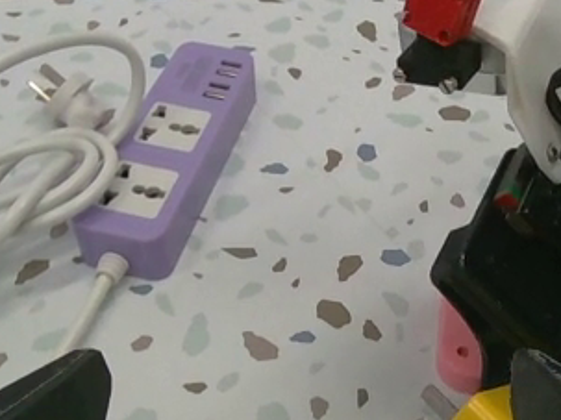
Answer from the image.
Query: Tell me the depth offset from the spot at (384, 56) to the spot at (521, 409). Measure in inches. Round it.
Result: -14
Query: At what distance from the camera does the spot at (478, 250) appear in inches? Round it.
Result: 9
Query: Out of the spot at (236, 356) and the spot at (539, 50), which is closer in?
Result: spot at (539, 50)
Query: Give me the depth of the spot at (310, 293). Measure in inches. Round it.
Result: 14
